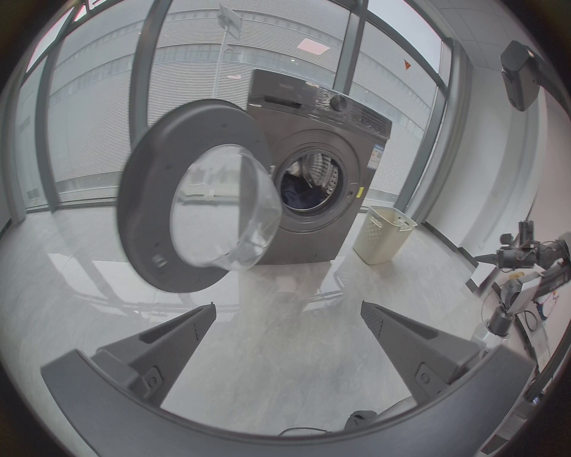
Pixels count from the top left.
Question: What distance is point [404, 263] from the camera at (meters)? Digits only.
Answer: 1.073

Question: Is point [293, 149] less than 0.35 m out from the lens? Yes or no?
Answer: No

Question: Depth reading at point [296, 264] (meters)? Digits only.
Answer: 0.882

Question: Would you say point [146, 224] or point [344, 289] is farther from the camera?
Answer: point [344, 289]

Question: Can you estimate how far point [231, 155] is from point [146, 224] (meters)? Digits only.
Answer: 0.197

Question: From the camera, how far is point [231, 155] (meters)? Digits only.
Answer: 0.281

